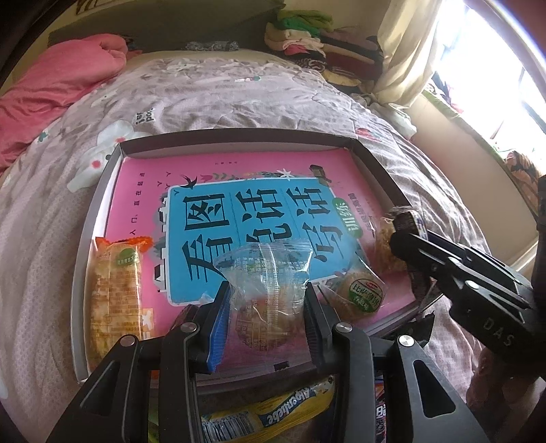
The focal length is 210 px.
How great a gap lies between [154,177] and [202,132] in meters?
0.071

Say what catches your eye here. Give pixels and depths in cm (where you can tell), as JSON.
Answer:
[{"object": "pink book", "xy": [246, 211], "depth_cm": 18.2}, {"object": "orange-wrapped cracker pack", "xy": [114, 290], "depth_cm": 9.9}, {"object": "shallow cardboard tray", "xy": [371, 159], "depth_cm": 23.8}, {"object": "yellow Alpenliebe pack", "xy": [273, 416]}, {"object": "round green-labelled cake", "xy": [361, 293], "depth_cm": 12.6}, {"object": "clear-wrapped pastry", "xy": [266, 283]}]

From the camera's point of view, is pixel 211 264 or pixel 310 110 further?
pixel 310 110

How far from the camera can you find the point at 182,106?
0.304 meters

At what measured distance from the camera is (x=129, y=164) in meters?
0.181

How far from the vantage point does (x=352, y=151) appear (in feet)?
0.835

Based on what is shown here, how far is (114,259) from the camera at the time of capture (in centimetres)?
11.0

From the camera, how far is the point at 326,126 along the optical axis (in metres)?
0.347

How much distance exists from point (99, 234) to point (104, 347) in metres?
0.094

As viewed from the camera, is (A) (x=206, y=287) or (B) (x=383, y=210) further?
(B) (x=383, y=210)

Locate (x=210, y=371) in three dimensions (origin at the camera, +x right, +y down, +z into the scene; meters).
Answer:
(-0.022, 0.051, 0.064)

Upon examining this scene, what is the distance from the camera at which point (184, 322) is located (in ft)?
0.263

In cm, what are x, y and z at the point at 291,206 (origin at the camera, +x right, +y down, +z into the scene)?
(2.1, -2.5, 19.5)

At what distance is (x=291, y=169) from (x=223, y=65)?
62.3cm

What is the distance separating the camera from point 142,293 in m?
0.125

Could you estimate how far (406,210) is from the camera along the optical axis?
0.125 m

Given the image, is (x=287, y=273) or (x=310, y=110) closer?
(x=287, y=273)

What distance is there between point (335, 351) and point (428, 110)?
1.882 m
